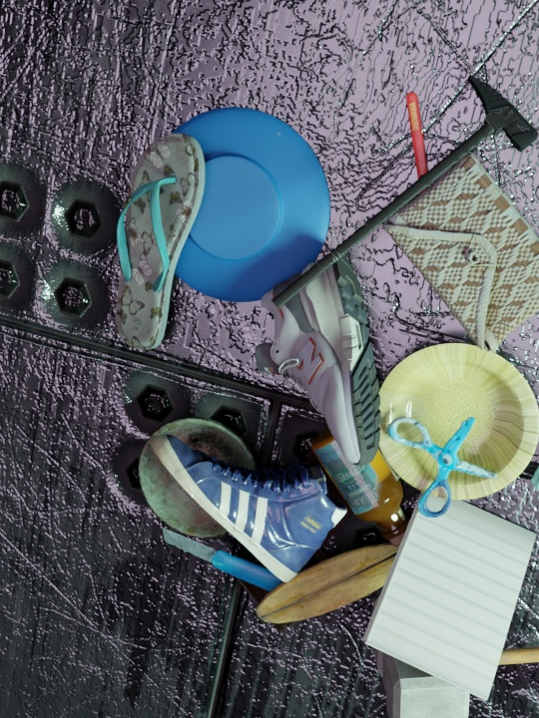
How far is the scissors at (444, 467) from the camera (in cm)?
104.4
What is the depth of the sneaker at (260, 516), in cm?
105.5
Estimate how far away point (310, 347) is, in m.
0.99
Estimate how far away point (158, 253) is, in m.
1.04
